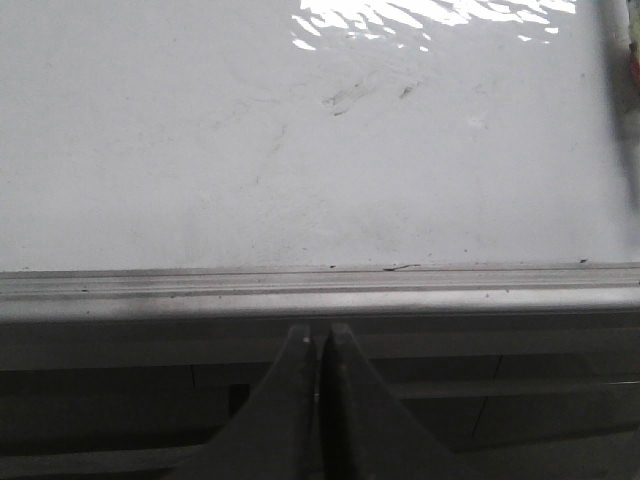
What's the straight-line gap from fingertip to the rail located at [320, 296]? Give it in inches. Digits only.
2.8
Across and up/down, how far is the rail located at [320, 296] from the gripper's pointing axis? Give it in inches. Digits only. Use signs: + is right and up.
(0.1, -0.8)
